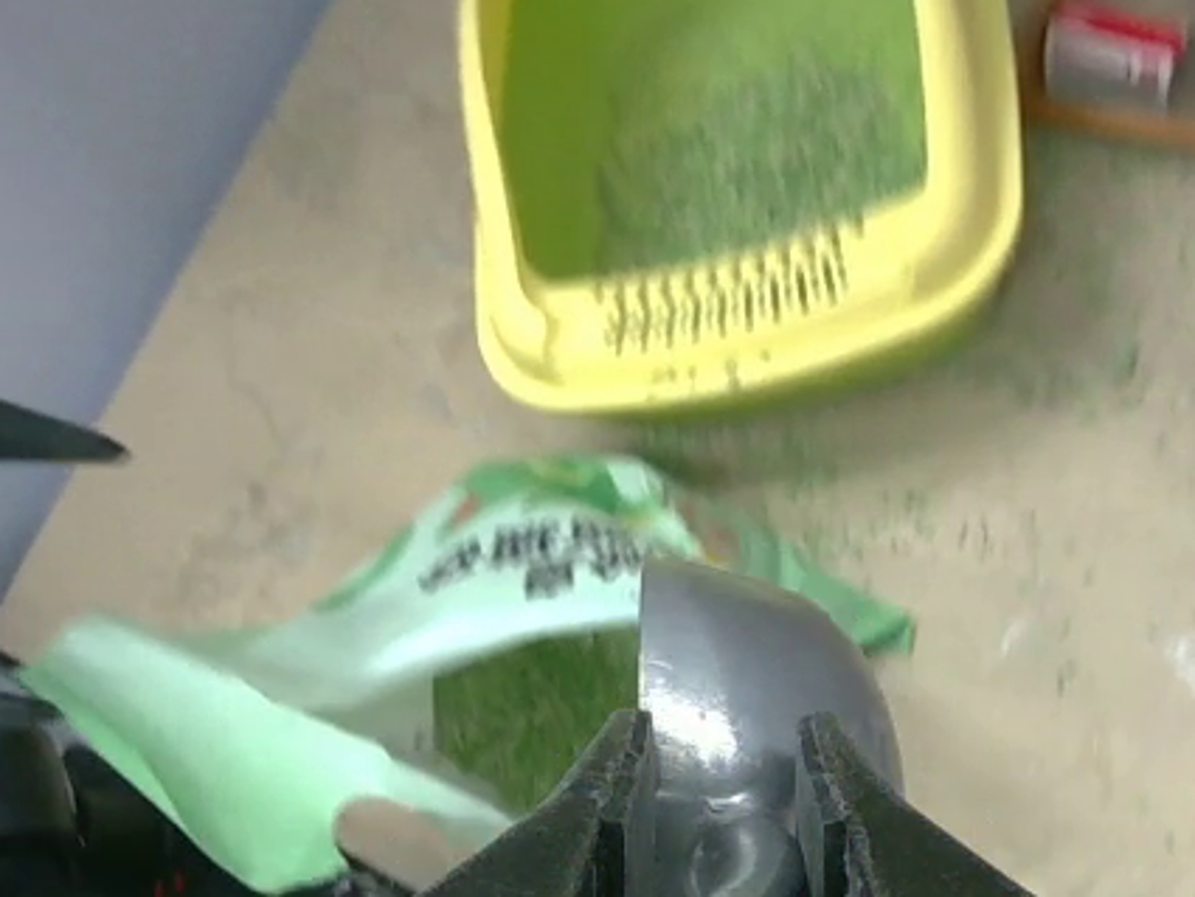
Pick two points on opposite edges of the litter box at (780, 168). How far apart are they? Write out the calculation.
Physical span ≈ 26.8 cm
Endpoints: (470, 168), (1019, 168)
Span in the image = 1019 - 470 = 549 px
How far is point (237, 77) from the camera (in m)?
0.844
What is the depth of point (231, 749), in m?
0.335
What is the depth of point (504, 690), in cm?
54.0
